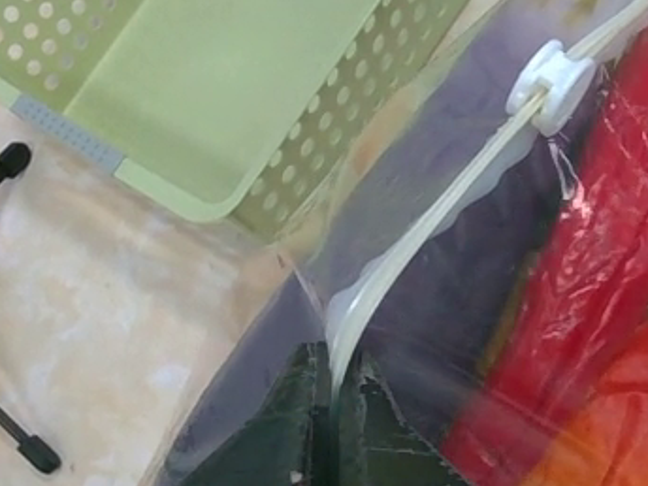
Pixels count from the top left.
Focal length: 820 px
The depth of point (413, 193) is 0.15 metres.
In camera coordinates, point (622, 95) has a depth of 0.17 metres.
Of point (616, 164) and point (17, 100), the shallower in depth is point (616, 164).
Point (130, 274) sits 0.45 metres from the camera.
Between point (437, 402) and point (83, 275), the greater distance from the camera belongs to point (83, 275).
